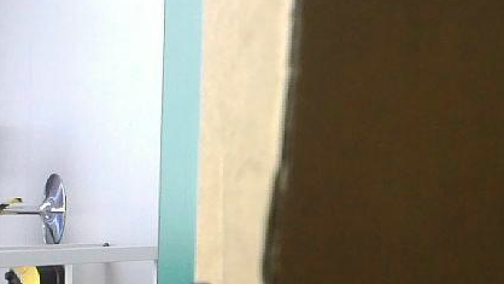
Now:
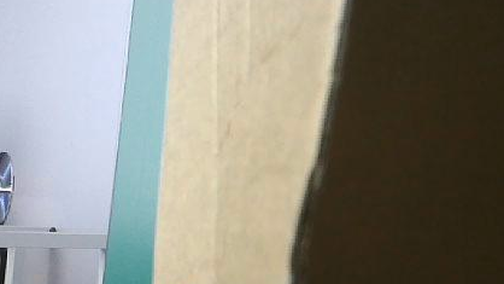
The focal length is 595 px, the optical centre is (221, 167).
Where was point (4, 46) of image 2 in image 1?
[46, 72]
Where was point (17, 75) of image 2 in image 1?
[61, 98]
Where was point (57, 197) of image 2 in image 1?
[108, 213]
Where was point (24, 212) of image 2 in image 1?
[78, 230]
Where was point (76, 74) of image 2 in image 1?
[117, 91]
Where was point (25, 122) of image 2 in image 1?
[72, 143]
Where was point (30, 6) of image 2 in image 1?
[69, 31]
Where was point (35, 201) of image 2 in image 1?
[87, 218]
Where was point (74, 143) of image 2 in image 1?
[120, 158]
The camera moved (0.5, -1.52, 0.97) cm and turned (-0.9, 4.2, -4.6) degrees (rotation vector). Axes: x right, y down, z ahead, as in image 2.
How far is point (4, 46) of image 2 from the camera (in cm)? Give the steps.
Same point in image 1: (46, 72)
Lens distortion: small
Corrected for the turn = (46, 72) rotated by (0.9, -4.2, 4.6) degrees = (6, 44)
Disparity in x = 6 - 4 = 2 px, too small to triangulate
Estimated depth ~ 278.1 cm
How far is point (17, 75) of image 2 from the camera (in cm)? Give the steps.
Same point in image 1: (61, 98)
Lens distortion: small
Corrected for the turn = (61, 98) rotated by (0.9, -4.2, 4.6) degrees = (19, 72)
Disparity in y = 72 - 75 = -3 px, too small to triangulate
Estimated depth ~ 261.4 cm
